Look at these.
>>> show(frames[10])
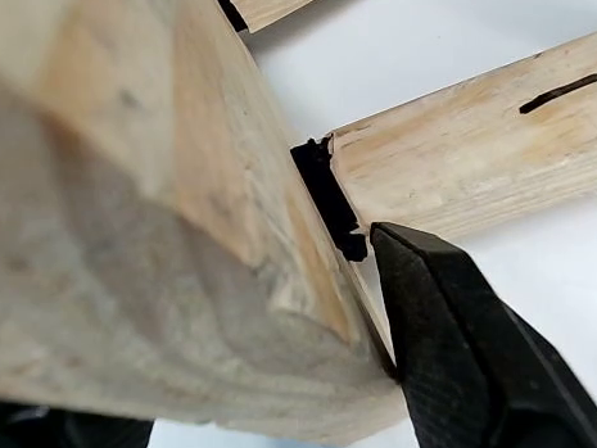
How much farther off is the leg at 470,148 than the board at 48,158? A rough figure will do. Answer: Around 82 millimetres deeper.
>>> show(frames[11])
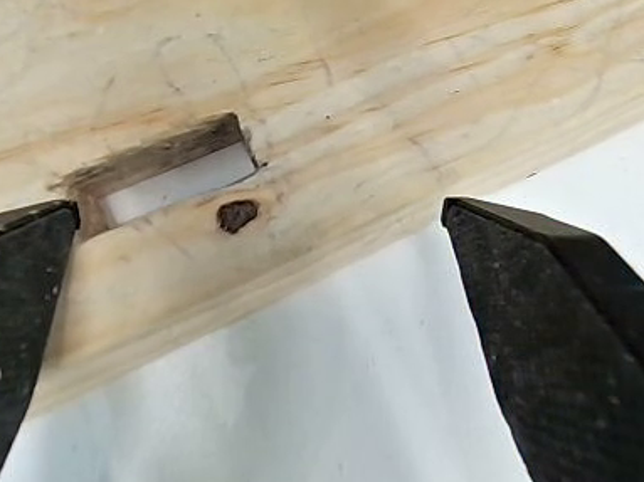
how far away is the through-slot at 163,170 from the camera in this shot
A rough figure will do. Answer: I'd estimate 108 millimetres.
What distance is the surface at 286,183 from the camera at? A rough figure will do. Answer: 111 millimetres.
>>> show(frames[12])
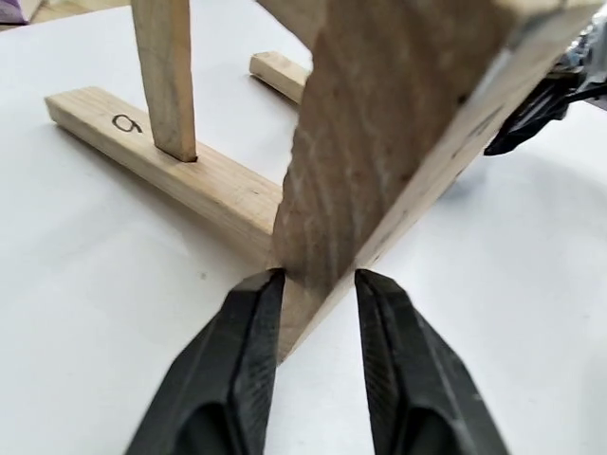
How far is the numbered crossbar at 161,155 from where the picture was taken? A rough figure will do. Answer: About 180 millimetres from the camera.
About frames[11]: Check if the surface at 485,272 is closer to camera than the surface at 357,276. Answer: Yes.
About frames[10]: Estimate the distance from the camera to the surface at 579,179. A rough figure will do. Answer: Estimated at 118 millimetres.
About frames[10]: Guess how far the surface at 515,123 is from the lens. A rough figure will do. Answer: About 120 millimetres from the camera.
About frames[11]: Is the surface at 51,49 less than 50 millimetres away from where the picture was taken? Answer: No.
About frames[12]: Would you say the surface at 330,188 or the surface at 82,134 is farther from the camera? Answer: The surface at 82,134, by depth.
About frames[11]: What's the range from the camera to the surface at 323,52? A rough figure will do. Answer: Maybe 121 millimetres.
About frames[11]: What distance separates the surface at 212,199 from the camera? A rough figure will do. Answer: Around 106 millimetres.
